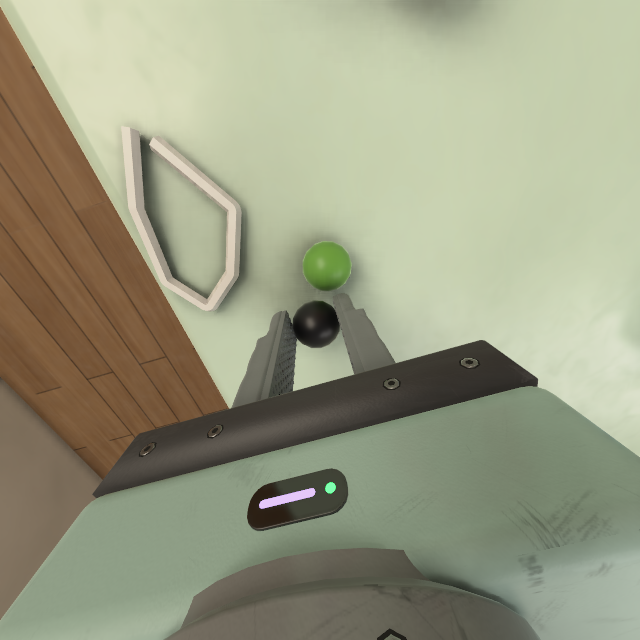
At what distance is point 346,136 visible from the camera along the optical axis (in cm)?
16.7

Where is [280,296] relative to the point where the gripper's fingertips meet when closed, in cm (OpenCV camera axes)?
(-2.8, -1.8, 2.2)

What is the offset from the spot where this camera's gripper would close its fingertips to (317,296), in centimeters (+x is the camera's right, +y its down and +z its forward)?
(0.2, -1.8, 2.4)

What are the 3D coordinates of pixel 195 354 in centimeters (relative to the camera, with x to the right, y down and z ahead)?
(-51.3, 14.2, 103.9)

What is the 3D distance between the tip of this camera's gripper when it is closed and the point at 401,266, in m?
0.083

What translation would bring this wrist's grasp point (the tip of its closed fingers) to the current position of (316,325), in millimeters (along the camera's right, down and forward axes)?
(2, 6, -16)

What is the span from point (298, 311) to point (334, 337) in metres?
0.031

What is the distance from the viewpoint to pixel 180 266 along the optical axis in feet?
0.637

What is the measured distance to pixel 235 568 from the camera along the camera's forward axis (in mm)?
39

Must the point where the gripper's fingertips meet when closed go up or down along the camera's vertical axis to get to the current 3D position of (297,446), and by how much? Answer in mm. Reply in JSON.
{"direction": "down", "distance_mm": 31}

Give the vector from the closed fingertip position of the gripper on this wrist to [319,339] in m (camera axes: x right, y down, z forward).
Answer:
(0.004, 0.015, -0.013)

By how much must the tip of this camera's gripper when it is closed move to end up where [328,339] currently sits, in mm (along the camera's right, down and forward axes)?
(10, 15, -10)

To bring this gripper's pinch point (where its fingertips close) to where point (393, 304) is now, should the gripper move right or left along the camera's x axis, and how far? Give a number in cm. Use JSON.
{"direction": "right", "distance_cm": 6.7}

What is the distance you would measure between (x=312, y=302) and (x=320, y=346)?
0.104 ft

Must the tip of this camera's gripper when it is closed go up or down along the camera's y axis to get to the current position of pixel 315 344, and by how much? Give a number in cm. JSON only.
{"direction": "down", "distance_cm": 1.9}

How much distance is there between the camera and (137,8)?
138mm

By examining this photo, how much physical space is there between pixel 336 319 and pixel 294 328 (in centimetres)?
3.0

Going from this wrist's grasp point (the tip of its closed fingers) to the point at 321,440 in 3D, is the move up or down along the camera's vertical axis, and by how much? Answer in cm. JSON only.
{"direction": "down", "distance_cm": 2.9}

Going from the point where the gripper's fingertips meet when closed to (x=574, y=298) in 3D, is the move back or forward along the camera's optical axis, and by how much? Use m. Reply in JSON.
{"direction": "forward", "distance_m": 0.038}

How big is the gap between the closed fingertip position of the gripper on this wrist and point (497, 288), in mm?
161
